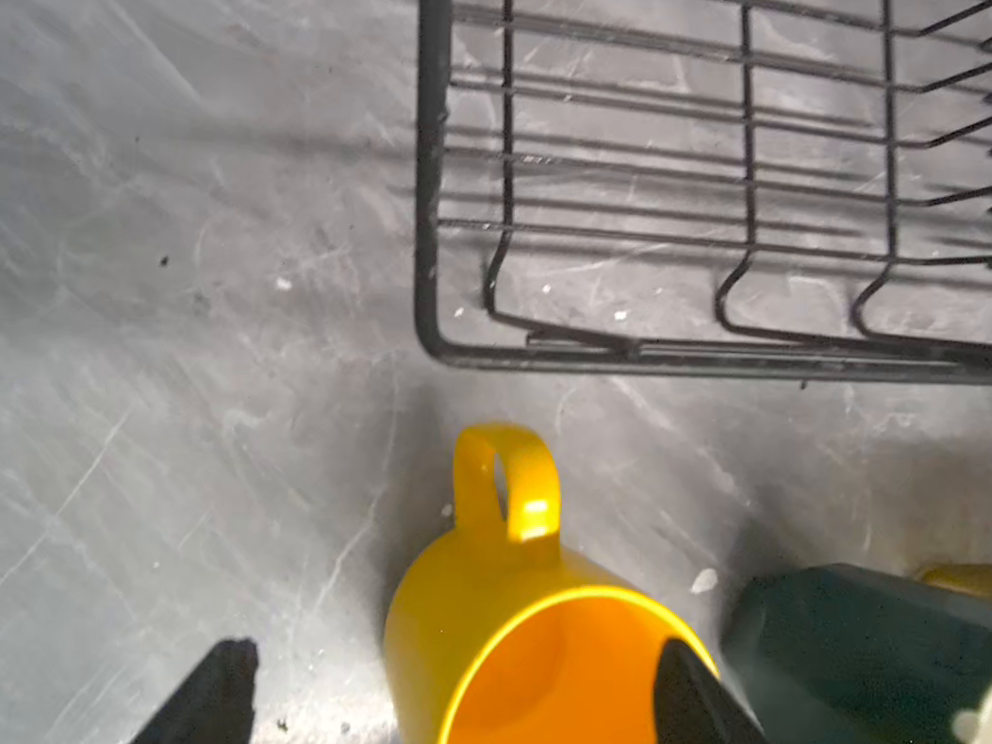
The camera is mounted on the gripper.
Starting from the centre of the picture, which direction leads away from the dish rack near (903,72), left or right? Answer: Left.
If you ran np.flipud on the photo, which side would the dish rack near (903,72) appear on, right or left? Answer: Right.
